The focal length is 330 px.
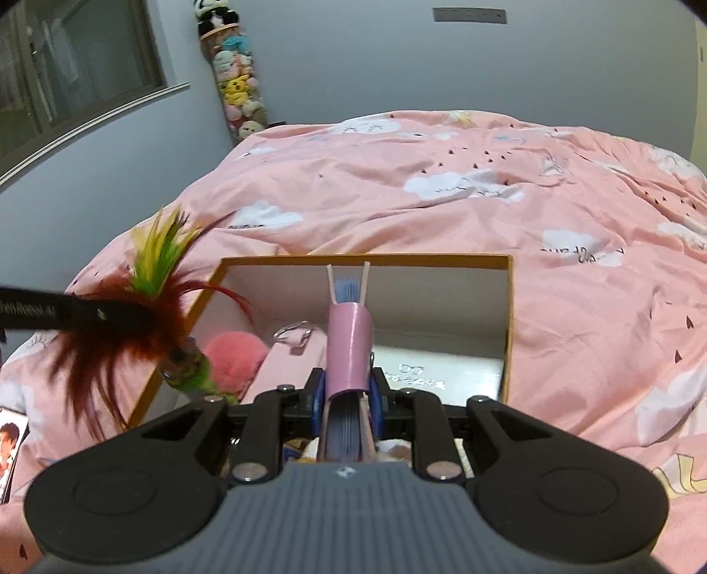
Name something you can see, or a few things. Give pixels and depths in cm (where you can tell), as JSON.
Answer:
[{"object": "feather toy", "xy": [155, 305], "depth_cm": 19.2}, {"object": "pink booklet", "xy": [351, 345], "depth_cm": 13.1}, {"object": "box", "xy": [506, 309]}, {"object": "metal ring", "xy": [280, 337]}]

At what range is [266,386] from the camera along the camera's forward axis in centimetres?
31.4

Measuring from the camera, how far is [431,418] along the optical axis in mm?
81

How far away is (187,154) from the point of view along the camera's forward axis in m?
1.730

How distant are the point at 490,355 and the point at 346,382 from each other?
0.214 meters

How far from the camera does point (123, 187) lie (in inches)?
53.07

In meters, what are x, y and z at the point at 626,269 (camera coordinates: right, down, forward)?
(0.383, -0.039, 0.332)

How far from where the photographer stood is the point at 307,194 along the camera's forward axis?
0.583 m

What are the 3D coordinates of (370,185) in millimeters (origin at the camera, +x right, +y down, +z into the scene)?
(43, -203, 578)

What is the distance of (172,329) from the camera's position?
20.6cm

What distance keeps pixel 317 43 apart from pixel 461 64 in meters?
0.887

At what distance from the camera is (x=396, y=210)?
1.709 feet

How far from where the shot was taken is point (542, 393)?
23.6 centimetres

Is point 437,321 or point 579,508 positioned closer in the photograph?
point 579,508

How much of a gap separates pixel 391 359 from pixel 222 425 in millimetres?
237

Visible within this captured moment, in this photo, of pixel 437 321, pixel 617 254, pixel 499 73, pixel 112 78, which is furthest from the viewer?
pixel 499 73

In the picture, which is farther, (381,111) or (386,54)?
(381,111)

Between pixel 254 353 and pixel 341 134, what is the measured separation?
84.5cm
